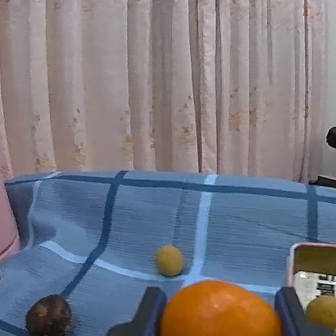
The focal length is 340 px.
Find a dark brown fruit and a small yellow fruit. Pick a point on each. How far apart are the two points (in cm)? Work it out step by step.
Dark brown fruit: pixel (49, 319), depth ~ 21.3 cm
Small yellow fruit: pixel (169, 261), depth ~ 29.9 cm
Gap in the image plane ~ 8.4 cm
Depth gap = 29.9 - 21.3 = 8.6 cm
Distance = sqrt(gap in the image plane**2 + depth gap**2) = sqrt(8.4**2 + 8.6**2) = 12.0 cm
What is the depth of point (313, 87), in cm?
222.1
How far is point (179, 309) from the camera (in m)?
0.10
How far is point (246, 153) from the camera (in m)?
1.83
